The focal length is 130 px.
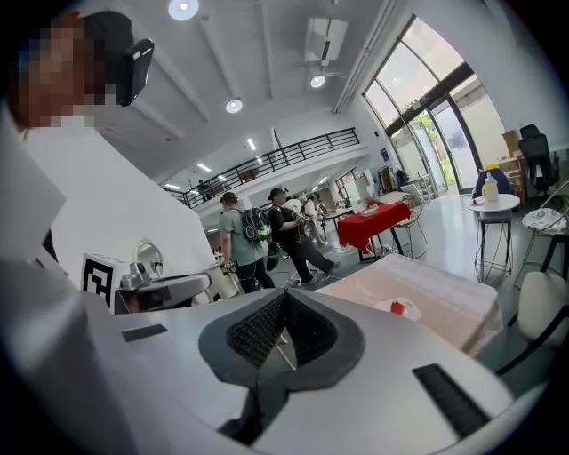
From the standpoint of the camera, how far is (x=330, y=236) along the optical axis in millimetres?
4119

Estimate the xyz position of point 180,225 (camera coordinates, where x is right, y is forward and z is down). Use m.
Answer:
(-2.192, 2.377, 0.019)

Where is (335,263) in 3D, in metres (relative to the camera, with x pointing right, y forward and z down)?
(0.885, 2.310, 0.705)

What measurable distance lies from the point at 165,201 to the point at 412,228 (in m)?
4.814

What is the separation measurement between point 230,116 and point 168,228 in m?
5.181

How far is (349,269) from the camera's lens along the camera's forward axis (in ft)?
6.275

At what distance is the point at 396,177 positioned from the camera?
354.7cm

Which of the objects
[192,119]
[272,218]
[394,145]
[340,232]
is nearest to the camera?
[272,218]

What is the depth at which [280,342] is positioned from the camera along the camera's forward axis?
1083mm

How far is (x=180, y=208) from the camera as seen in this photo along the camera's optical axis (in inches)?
100.62

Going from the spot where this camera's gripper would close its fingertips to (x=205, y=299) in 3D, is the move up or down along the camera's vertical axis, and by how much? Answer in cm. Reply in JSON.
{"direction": "down", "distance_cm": 117.8}

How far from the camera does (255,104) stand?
4419 millimetres

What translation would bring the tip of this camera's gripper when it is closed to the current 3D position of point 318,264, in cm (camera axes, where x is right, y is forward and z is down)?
(50.5, 190.4, 56.4)

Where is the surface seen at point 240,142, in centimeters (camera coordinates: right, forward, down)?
(-199.1, 519.9, -355.2)

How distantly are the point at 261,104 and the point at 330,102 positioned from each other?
2.909 metres

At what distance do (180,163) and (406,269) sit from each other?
7.794 meters

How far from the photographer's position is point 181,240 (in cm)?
228.0

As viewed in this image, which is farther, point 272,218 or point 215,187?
point 215,187

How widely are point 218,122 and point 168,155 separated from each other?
291.6 cm

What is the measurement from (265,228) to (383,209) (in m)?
1.510

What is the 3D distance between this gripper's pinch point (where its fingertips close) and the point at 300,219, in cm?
173.8

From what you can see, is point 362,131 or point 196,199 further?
point 196,199

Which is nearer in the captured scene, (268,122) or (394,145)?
(394,145)

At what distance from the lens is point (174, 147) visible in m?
4.639

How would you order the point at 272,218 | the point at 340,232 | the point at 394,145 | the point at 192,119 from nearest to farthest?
the point at 272,218 < the point at 340,232 < the point at 394,145 < the point at 192,119

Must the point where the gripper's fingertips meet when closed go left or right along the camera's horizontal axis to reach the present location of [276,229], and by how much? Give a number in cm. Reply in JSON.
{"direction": "left", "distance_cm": 12.0}

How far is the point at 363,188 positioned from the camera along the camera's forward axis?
5.316m
